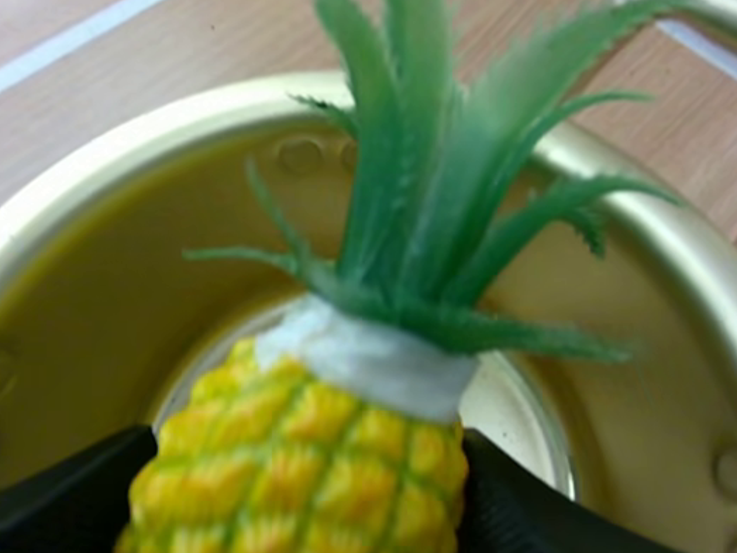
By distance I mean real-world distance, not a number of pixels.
What's the straight distance from the spot at 495,6 over to the spot at 16,438?

21.6 cm

Judging by depth only, is the spot at 526,281 nearer to the viewer than the spot at 655,71? Return a boolean.

true

the spot at 147,9 further from lens than the spot at 16,438
Return a boolean.

true

The spot at 495,6 is it farther from camera than the spot at 203,250? Return a boolean.

true

From the camera, how far is the spot at 114,392?

14.1 cm

